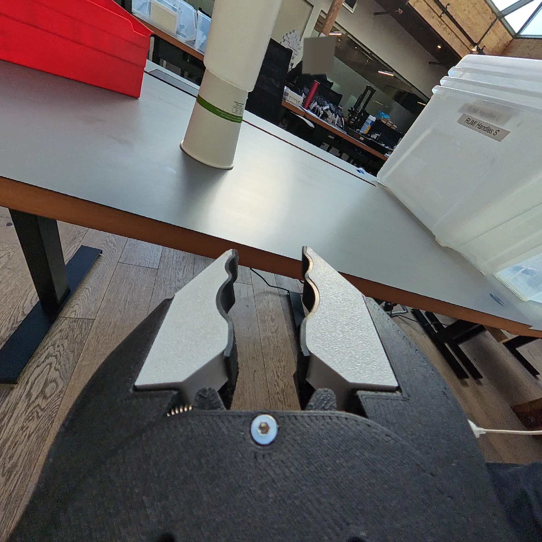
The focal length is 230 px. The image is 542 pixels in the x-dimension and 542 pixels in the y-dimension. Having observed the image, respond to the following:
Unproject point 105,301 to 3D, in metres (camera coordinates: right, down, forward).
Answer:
(-0.651, 0.120, 0.894)

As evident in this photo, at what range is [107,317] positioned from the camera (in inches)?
33.75

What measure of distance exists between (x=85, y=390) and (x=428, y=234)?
0.828m

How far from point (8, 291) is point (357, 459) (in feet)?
3.835

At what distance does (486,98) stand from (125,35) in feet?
2.776

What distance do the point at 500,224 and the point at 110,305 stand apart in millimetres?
1280

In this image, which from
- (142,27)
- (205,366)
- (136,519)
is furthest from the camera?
(142,27)

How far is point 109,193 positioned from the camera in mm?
220

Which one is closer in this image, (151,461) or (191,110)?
(151,461)

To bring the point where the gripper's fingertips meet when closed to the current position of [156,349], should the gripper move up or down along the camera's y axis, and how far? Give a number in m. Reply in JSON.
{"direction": "down", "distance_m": 0.039}

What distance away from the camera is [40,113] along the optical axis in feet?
0.858

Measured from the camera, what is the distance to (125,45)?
360 millimetres

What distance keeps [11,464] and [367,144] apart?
2.784 m

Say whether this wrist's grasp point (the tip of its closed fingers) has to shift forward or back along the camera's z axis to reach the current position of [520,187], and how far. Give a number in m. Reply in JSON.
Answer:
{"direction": "forward", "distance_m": 0.358}

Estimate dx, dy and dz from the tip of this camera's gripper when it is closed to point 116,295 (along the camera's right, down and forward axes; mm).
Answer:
(-630, 115, 777)

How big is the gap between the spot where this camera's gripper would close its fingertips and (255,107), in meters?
1.837

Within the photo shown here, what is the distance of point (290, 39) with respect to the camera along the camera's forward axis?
192.38 inches

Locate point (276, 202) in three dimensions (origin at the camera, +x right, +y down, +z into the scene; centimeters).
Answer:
(0.9, -11.2, 37.4)

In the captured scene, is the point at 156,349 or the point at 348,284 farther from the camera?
the point at 348,284

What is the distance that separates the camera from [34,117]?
25.2cm

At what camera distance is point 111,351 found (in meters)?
0.788

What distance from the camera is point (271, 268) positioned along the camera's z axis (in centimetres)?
28.7

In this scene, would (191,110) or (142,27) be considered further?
(191,110)

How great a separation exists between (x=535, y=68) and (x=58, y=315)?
150.9cm

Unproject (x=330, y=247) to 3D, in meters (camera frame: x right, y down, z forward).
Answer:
(0.091, -0.035, 0.345)

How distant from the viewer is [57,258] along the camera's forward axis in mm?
695

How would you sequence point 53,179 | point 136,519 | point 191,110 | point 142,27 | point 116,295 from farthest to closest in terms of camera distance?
point 116,295, point 191,110, point 142,27, point 53,179, point 136,519
